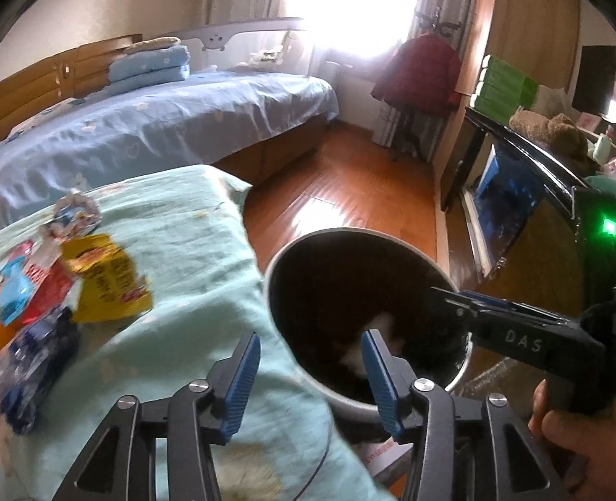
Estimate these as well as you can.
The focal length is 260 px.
What distance separates pixel (305, 196) from the camera? -> About 119 cm.
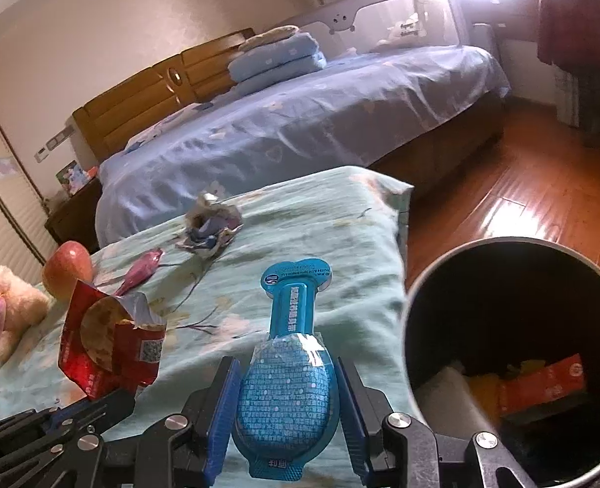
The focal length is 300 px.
What distance separates pixel (130, 179) from the camera? -> About 55 cm.
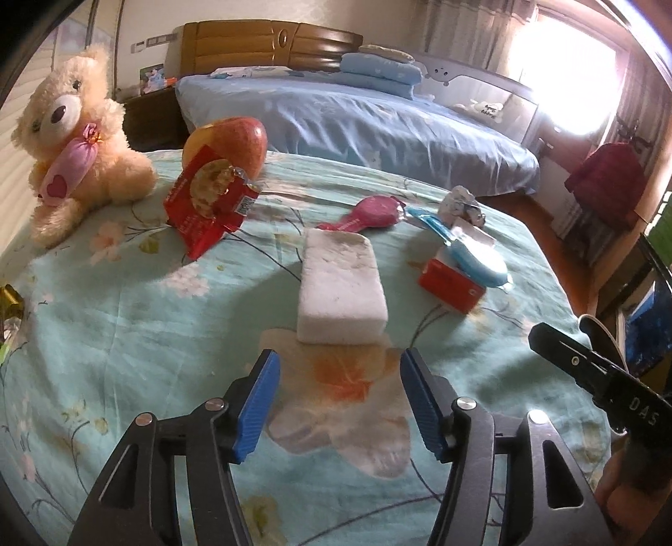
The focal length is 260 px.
What distance separates pixel (343, 395) from the camera? -> About 13 cm.
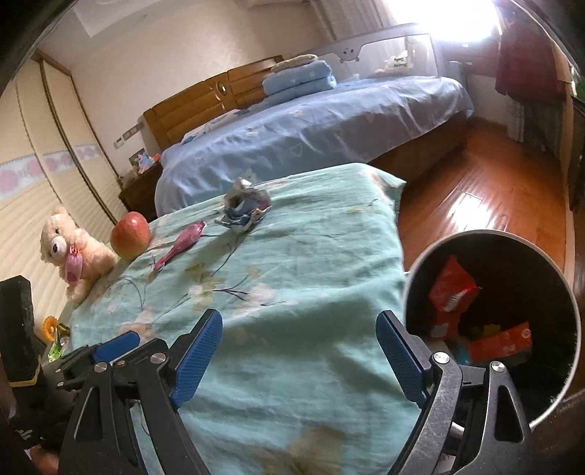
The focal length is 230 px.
What distance separates pixel (387, 415) from the camera? -> About 9 cm.
